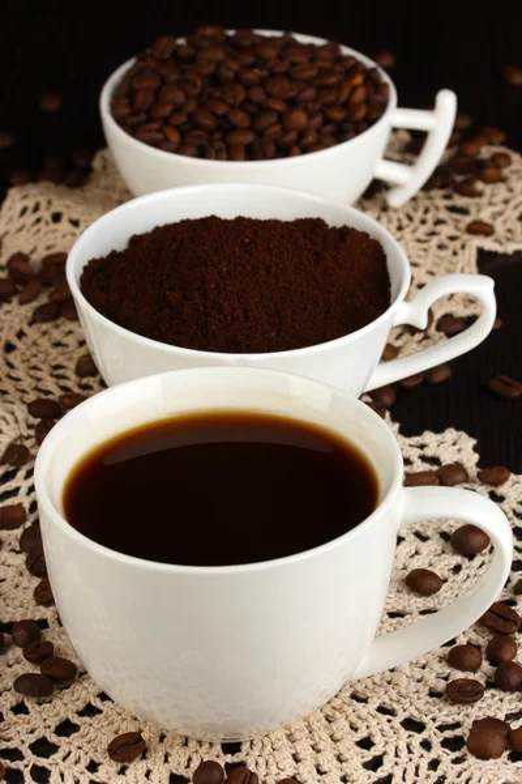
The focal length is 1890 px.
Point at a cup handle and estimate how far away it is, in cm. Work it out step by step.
Position in the image: (462, 605)
Opposite edges: (379, 672), (483, 497)
Apparent span = √((483 - 379)² + (672 - 497)²) = 204 px
True span ≈ 4.8 cm
Distance = focal length × true span / apparent span = 1890 × 4.8 / 204 = 44.5 cm
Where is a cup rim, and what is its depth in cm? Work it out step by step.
Position in the image: (227, 569)
Opposite edges: (34, 480), (399, 474)
Apparent span = √((399 - 34)² + (480 - 474)²) = 365 px
True span ≈ 8.2 cm
Distance = focal length × true span / apparent span = 1890 × 8.2 / 365 = 42.5 cm
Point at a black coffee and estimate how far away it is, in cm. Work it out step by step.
Position in the image: (219, 490)
Opposite edges: (63, 498), (376, 482)
Apparent span = √((376 - 63)² + (498 - 482)²) = 313 px
True span ≈ 7.3 cm
Distance = focal length × true span / apparent span = 1890 × 7.3 / 313 = 44.1 cm
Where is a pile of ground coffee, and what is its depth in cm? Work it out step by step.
Position in the image: (243, 282)
Opposite edges: (81, 288), (389, 282)
Apparent span = √((389 - 81)² + (288 - 282)²) = 308 px
True span ≈ 9.1 cm
Distance = focal length × true span / apparent span = 1890 × 9.1 / 308 = 55.8 cm
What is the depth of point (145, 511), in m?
0.433
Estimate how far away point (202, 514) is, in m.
0.432
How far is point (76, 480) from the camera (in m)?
0.441
